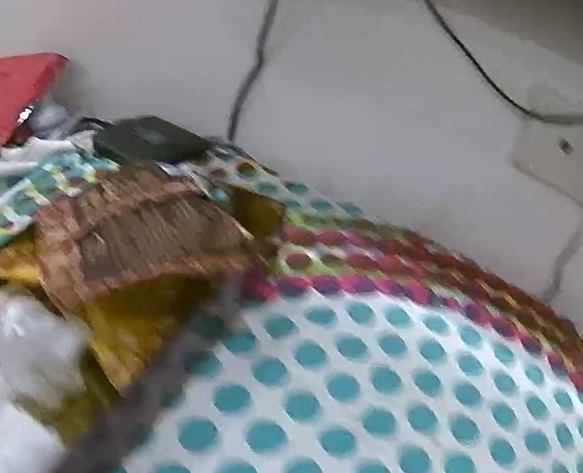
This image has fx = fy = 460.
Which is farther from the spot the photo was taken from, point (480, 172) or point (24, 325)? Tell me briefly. Between point (24, 325) and point (480, 172), the one that lies farther from the camera is point (480, 172).
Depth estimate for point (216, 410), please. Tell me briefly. Relative to the camera, point (216, 410) sits at a depth of 26.1 centimeters.
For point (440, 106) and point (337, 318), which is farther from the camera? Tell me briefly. Comparing point (337, 318) and point (440, 106), the more distant object is point (440, 106).
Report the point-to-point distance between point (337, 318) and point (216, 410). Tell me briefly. A straight line from point (337, 318) to point (216, 410) would be 12.9 centimeters long.
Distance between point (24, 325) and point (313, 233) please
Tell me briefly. Measured point to point, point (24, 325) and point (313, 233) are 29.8 centimeters apart.
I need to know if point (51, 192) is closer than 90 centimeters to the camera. Yep.
